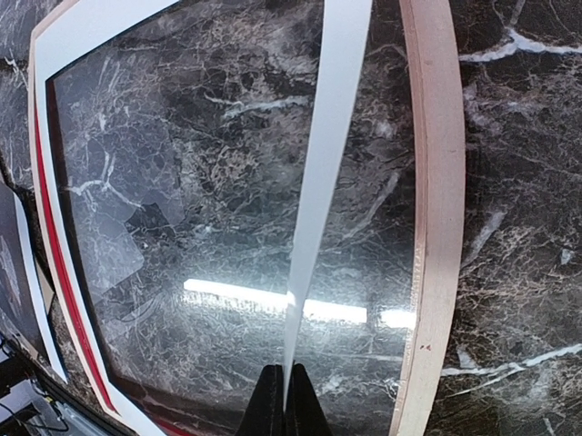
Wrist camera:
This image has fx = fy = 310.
Let me know whether the surface at (350, 26) is farther from the camera than 20 cm.
Answer: no
Could you estimate how far the surface at (537, 250) is from the camera?
Answer: 11.3 cm
Between the surface at (486, 193) and the surface at (319, 282), how much farther out is the latter?
Answer: 4.1 cm
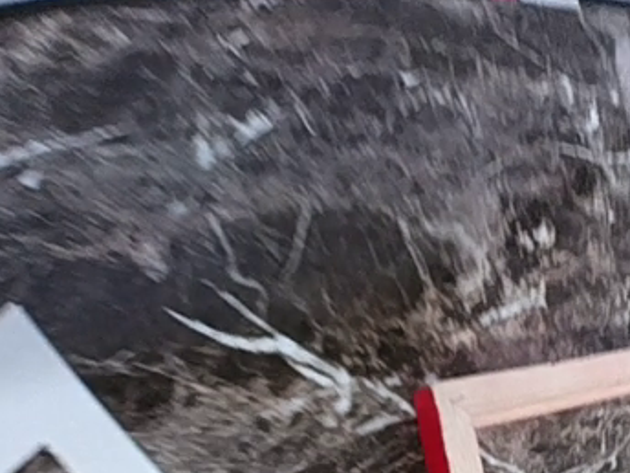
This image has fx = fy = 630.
Let me know whether the surface at (409, 76) is farther from the camera than 70 cm.
Answer: no
Could you estimate how far the surface at (202, 253) is from the camera?
Answer: 25.9 cm
Between the surface at (336, 406) and the surface at (480, 200), how much farther out is the latter?
Answer: 6.6 cm
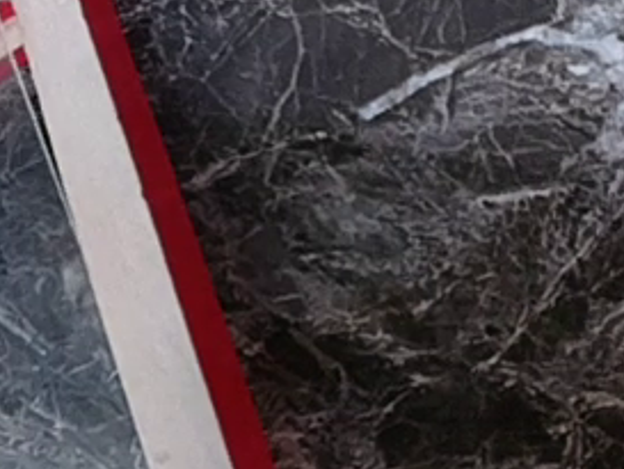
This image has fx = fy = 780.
Let me know whether the surface at (558, 433) is farther from the camera than 30 cm.
Answer: no
Could you estimate how far the surface at (387, 122) is from the camera?
Answer: 15.3 cm
Between the surface at (565, 257) and the surface at (318, 30), how much farther out is the latter?
Answer: 2.3 cm
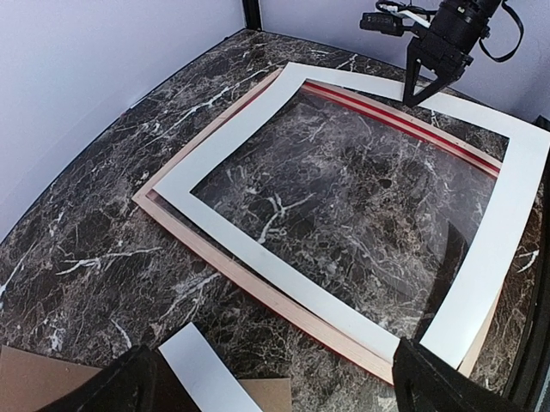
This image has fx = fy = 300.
Let me know whether the surface at (308, 356) is farther from the camera than 10 cm.
Answer: yes
Could you estimate how far the surface at (402, 143) is from the camera?
Answer: 38.7 cm
